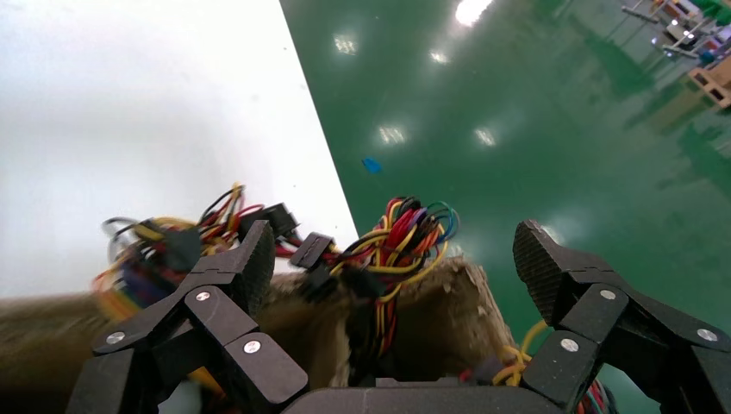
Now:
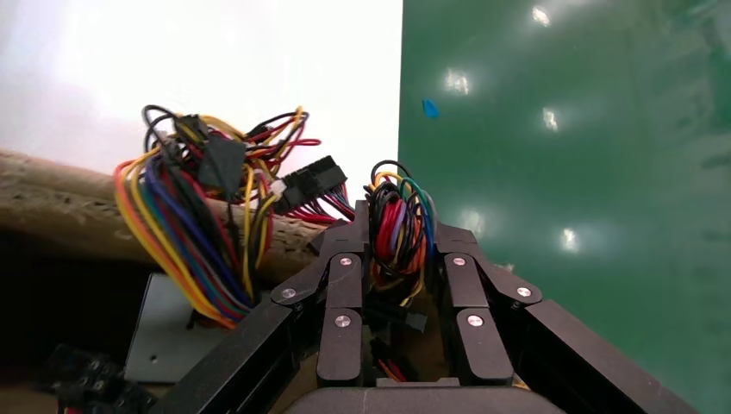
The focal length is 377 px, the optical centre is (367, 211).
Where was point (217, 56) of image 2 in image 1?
[163, 183]
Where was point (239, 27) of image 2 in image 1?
[174, 153]
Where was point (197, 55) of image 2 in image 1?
[144, 189]
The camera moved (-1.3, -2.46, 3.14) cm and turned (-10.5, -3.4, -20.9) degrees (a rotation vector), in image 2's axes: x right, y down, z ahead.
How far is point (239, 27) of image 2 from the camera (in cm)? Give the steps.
Same point in image 1: (174, 153)
Lens distortion: small
Without the rotation = (174, 153) rotated by (10.5, 3.4, 20.9) degrees = (237, 19)
Parallax in y = 19 - 27 = -8 px, too small to triangulate
Depth by eye ~ 44.7 cm
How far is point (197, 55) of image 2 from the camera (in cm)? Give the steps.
Same point in image 1: (144, 189)
Lens distortion: small
Without the rotation = (144, 189) rotated by (10.5, 3.4, 20.9) degrees = (198, 45)
Parallax in y = 45 - 55 = -10 px
Pixels from centre = 45 - 211 = -166 px
Depth = (focal length * move down - pixels from centre * move ahead) / parallax = (377 * (-2.46) - (-166) * 3.14) / (-10) = (-927.42 - (-521.24)) / (-10) = -406.18 / (-10) = 40.6 cm
